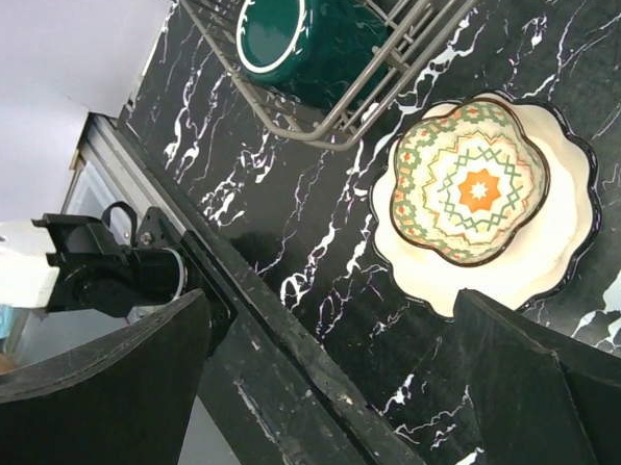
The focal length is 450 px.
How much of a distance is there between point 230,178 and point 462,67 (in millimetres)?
256

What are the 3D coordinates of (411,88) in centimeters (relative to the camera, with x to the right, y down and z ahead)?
(7.8, -11.0, 34.4)

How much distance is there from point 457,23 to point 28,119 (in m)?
0.588

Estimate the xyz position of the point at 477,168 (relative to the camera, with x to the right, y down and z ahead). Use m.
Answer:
(0.109, -0.042, 0.288)

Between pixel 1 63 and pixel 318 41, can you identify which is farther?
pixel 1 63

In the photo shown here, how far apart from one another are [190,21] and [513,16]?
15.23 inches

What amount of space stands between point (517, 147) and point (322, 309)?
0.205 metres

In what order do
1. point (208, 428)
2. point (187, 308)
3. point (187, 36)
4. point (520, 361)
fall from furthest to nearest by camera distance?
point (187, 36), point (208, 428), point (187, 308), point (520, 361)

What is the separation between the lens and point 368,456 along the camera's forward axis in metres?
0.351

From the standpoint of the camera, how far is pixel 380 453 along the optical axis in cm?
34.4

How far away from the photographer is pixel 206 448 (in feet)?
1.549

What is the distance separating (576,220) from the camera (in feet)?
0.735

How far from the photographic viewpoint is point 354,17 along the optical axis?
0.319 meters

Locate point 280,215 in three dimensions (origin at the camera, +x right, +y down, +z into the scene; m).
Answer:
(-0.027, -0.015, 0.426)

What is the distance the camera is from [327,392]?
381 millimetres

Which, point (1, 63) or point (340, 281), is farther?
point (1, 63)

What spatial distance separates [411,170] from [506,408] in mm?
216

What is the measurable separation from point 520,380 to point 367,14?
311mm

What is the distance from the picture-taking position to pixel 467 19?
1.046ft

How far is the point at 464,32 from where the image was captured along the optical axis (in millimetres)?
319

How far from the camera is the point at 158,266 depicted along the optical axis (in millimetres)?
472

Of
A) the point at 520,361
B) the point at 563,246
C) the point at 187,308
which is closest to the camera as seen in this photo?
the point at 520,361

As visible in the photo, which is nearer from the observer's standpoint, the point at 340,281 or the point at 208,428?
the point at 340,281
